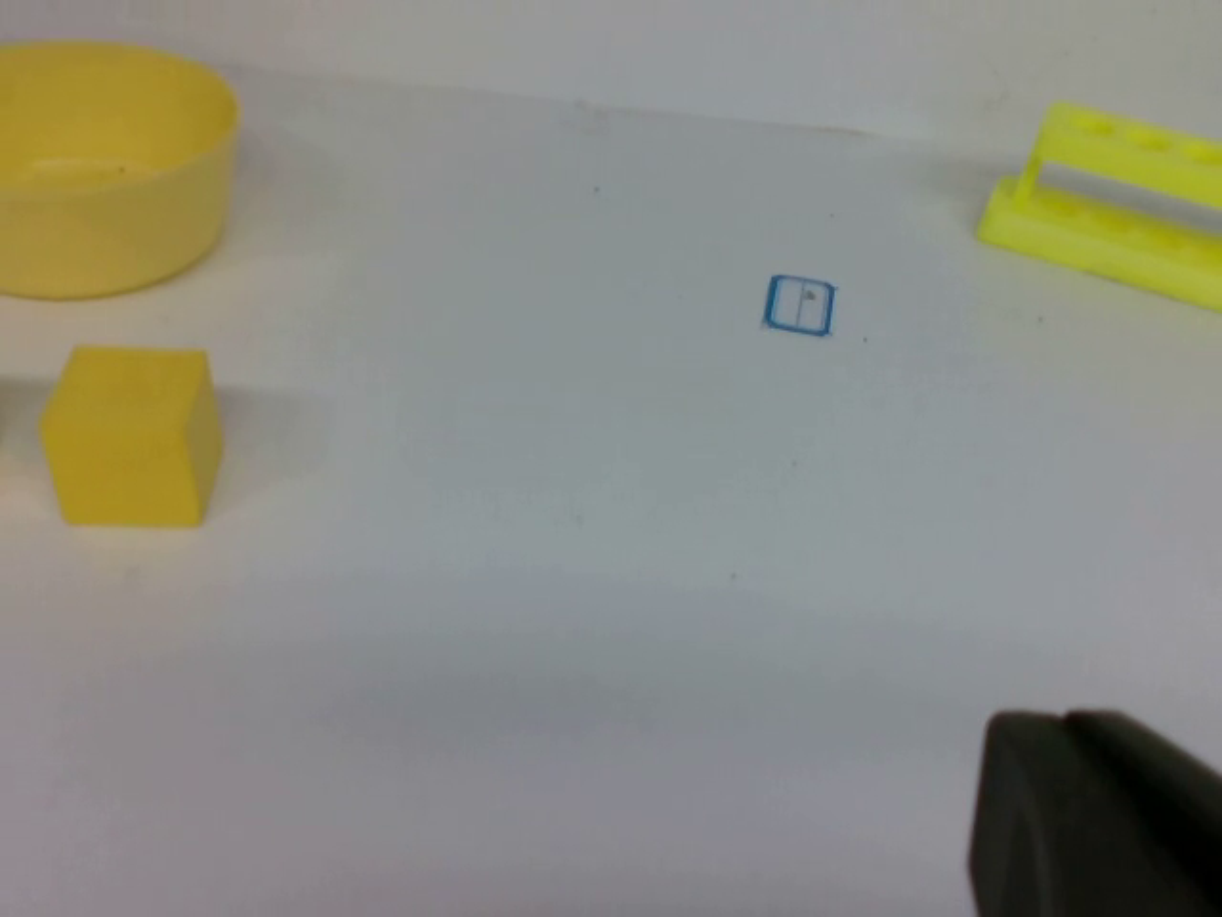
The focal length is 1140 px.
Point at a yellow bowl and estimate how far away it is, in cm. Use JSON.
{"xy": [121, 134], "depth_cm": 46.3}
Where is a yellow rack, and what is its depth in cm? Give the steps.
Pixel: (1041, 220)
Opposite edges: (1098, 273), (1143, 123)
Span in pixels = √((1143 - 1098)² + (273 - 123)²) = 157 px
Physical span ≈ 6.2 cm
Depth = focal length × physical span / span in pixels = 1140 × 6.2 / 157 = 45.0 cm
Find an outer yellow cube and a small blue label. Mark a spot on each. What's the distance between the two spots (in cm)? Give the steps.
Outer yellow cube: at (134, 419), depth ≈ 30.5 cm
Small blue label: at (799, 300), depth ≈ 45.2 cm
Difference in the image plane ≈ 20.9 cm
Depth difference = 45.2 - 30.5 = 14.7 cm
Total distance = √(difference in the image plane² + depth difference²) = √(20.9² + 14.7²) = 25.6 cm
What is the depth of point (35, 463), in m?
0.342
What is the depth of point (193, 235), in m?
0.416
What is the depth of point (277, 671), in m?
0.297
